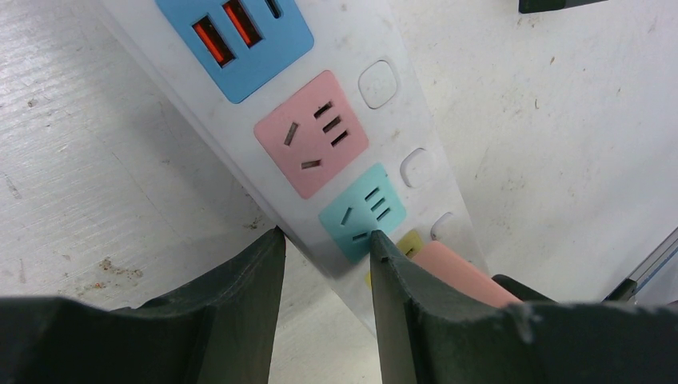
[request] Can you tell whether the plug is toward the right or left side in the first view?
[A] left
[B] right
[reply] [B]
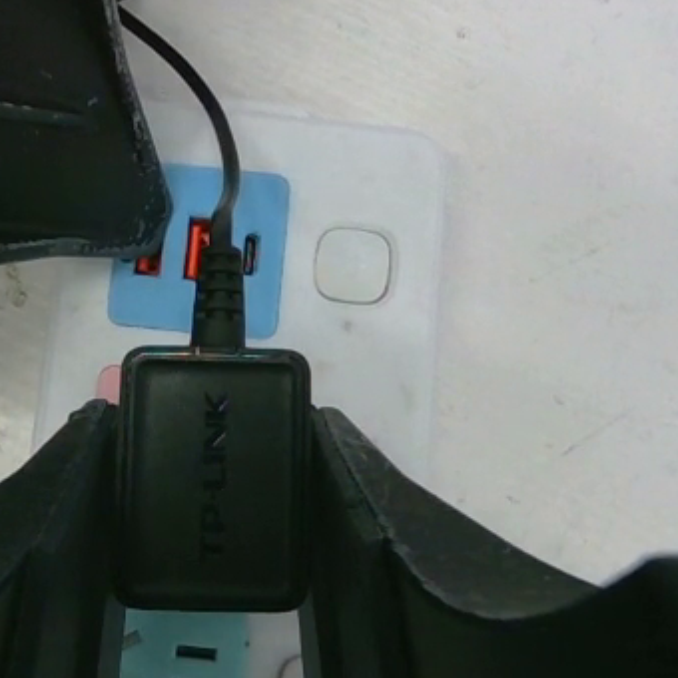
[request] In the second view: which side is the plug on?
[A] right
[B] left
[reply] [B]
